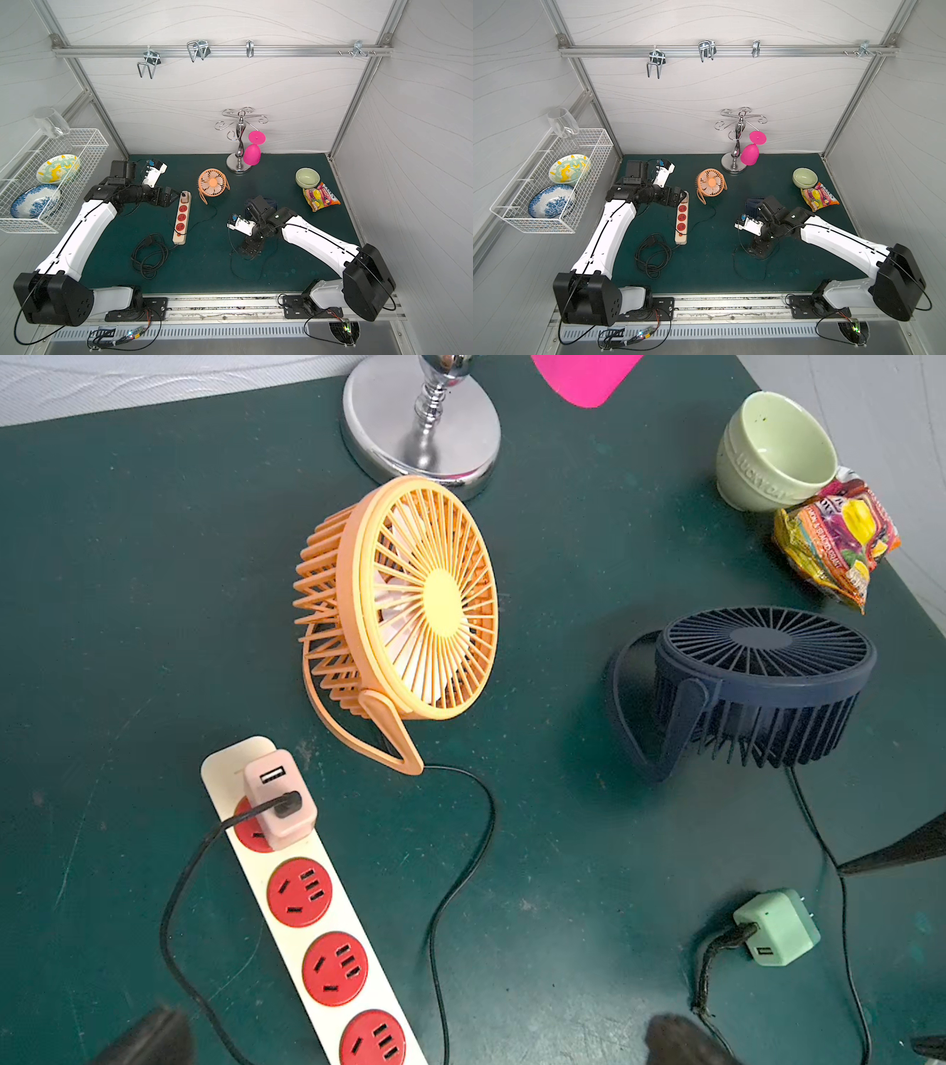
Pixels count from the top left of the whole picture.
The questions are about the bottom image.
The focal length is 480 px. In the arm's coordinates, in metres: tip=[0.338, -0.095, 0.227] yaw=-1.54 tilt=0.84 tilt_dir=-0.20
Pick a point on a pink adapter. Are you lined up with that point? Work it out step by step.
Pink adapter: at (286, 827)
Spot straight below the gripper: (340, 981)
Offset right in the image ≈ -0.034 m
Offset up in the image ≈ 0.069 m
Image right, in the arm's axes = (cos(yaw), sin(yaw)) = (cos(-1.54), sin(-1.54)) = (0.031, -1.000)
Image up, in the arm's axes = (-sin(yaw), cos(yaw)) = (1.000, 0.031)
Move = offset right * image right + offset up * image up = -0.034 * (0.031, -1.000) + 0.069 * (1.000, 0.031) = (0.068, 0.036) m
New position = tip + move = (0.338, -0.095) + (0.068, 0.036) = (0.406, -0.059) m
Length of the move = sqrt(0.068^2 + 0.036^2) = 0.077 m
Lined up (within 0.02 m)? 0.077 >= 0.02, so no
